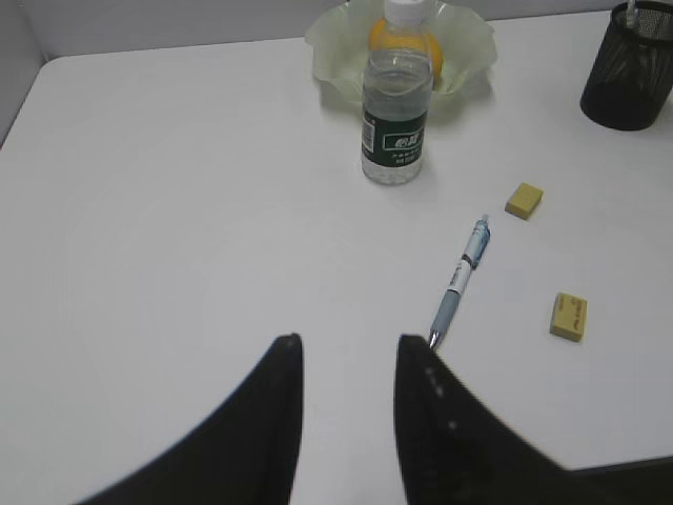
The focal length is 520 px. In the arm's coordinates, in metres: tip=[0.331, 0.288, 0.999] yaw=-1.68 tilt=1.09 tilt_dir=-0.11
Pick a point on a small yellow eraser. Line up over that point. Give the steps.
Small yellow eraser: pixel (569, 316)
Going straight down, the gripper lands: below the picture
Error right in the picture ≈ 0.168 m
Error up in the picture ≈ 0.155 m
Picture right, in the arm's axes = (cos(yaw), sin(yaw)) = (cos(-1.68), sin(-1.68)) = (-0.109, -0.994)
Picture up, in the arm's axes = (-sin(yaw), cos(yaw)) = (0.994, -0.109)
Move = error right · picture right + error up · picture up = 0.168 · (-0.109, -0.994) + 0.155 · (0.994, -0.109) = (0.136, -0.184) m
Target = tip + move = (0.331, 0.288) + (0.136, -0.184) = (0.467, 0.104) m
Distance to move = √(0.136² + (-0.184)²) = 0.229 m
Lined up to begin with (within 0.02 m)? 0.229 ≥ 0.02, so no
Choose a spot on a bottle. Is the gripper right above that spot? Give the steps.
Bottle: pixel (398, 73)
Going straight down, the gripper lands: below the picture
Error right in the picture ≈ 0.045 m
Error up in the picture ≈ 0.319 m
Picture right, in the arm's axes = (cos(yaw), sin(yaw)) = (cos(-1.68), sin(-1.68)) = (-0.109, -0.994)
Picture up, in the arm's axes = (-sin(yaw), cos(yaw)) = (0.994, -0.109)
Move = error right · picture right + error up · picture up = 0.045 · (-0.109, -0.994) + 0.319 · (0.994, -0.109) = (0.312, -0.080) m
Target = tip + move = (0.331, 0.288) + (0.312, -0.080) = (0.643, 0.208) m
Distance to move = √(0.312² + (-0.080)²) = 0.322 m
Lined up (within 0.02 m)? 0.322 ≥ 0.02, so no
